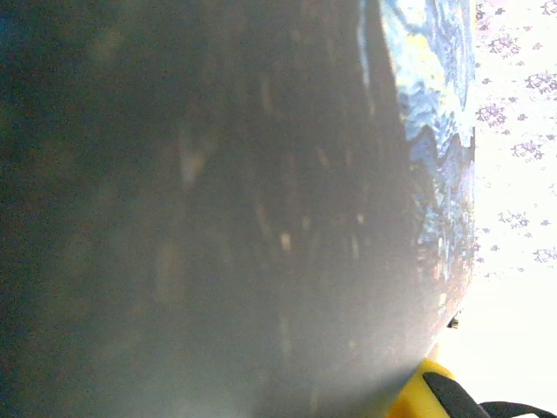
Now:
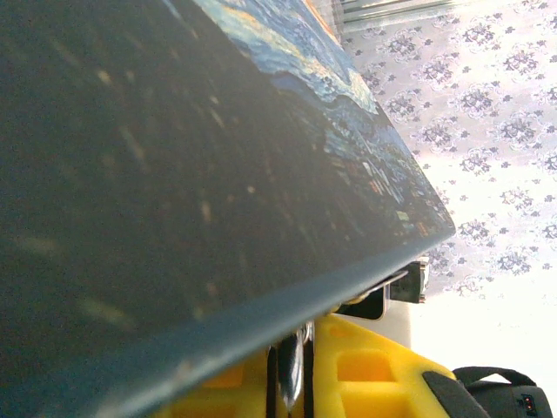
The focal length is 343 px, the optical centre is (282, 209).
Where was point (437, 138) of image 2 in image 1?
[490, 118]
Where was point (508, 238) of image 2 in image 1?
[549, 230]
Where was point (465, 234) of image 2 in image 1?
[503, 222]
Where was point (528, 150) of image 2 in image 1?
out of view
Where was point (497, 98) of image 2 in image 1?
out of view
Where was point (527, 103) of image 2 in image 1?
out of view
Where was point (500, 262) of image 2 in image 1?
[536, 254]
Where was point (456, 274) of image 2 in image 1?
[486, 261]
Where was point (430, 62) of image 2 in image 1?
[497, 34]
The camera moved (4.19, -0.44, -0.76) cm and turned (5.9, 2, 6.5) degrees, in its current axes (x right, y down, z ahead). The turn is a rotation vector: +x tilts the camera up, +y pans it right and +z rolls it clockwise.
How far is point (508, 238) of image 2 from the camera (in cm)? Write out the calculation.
Same point in image 1: (549, 230)
Lens distortion: small
Without the rotation = (549, 230) rotated by (-5.9, -2, -6.5) degrees = (535, 235)
Parallax in x = 535 − 508 = 27 px
Pixels from centre = 535 − 282 = 253 px
Depth = (focal length × move right − pixels from centre × move ahead) ÷ parallax = (343 × 4.19 − 253 × (-0.76)) ÷ 27 = (1437.17 − (-192.28)) ÷ 27 = 1629.45 ÷ 27 = 60.4 cm
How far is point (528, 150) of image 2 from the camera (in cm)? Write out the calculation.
Same point in image 1: out of view, so can't triangulate
Depth ≈ 57.9 cm
